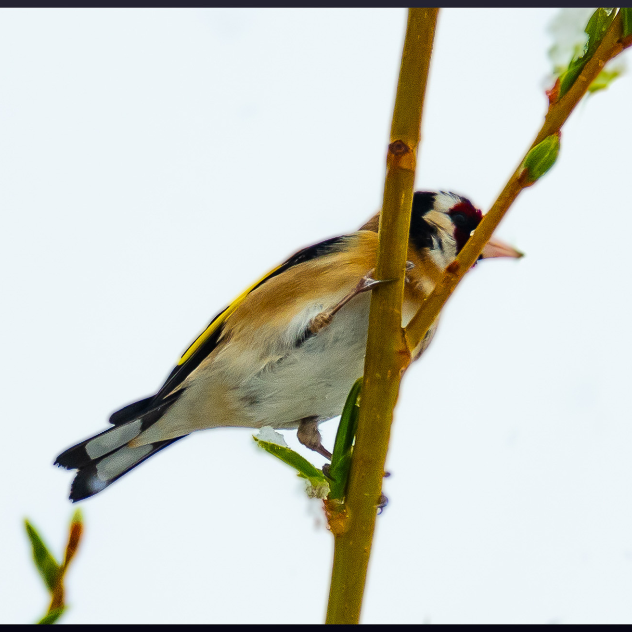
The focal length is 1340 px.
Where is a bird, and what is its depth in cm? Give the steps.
Position in the image: (284, 345)
Edge pixels: (71, 487), (477, 211)
Span in the image = √((477 − 71)² + (487 − 211)²) = 491 px
True span ≈ 11.3 cm
Depth = focal length × true span ÷ span in the image = 1340 × 11.3 ÷ 491 = 30.8 cm
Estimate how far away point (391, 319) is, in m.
0.210
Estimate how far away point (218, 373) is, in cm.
30.7
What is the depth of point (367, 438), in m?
0.209
